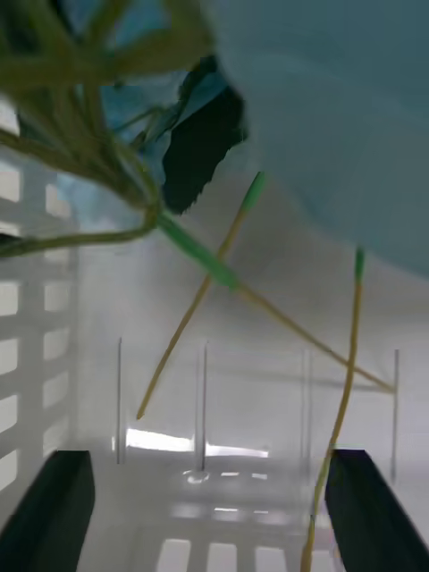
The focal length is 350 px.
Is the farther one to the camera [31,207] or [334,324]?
[334,324]

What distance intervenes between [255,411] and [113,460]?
89 millimetres

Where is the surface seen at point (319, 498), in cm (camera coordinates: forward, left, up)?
(19.9, -6.1, -12.2)

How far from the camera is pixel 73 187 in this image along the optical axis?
7.81 inches

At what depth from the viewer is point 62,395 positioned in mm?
199

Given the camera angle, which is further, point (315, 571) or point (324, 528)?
point (324, 528)

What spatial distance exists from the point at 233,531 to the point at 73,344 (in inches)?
5.57

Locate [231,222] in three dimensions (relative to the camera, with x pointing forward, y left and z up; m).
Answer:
(0.202, -0.011, 0.037)

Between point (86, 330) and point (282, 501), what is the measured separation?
15.2 centimetres

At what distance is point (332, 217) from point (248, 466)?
15.0 cm

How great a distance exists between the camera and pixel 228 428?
0.203 metres

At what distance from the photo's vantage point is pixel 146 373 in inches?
8.12

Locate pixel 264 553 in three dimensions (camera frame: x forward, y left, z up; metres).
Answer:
(0.185, -0.028, -0.143)

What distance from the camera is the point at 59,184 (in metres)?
0.192

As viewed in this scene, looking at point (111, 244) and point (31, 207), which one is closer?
point (31, 207)

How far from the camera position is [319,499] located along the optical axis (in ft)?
0.653

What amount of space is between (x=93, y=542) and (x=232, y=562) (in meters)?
0.076

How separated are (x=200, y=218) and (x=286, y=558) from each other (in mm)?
190

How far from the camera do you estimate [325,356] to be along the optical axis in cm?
19.9

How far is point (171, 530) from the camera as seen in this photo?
19.9cm

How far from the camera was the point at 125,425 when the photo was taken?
207mm
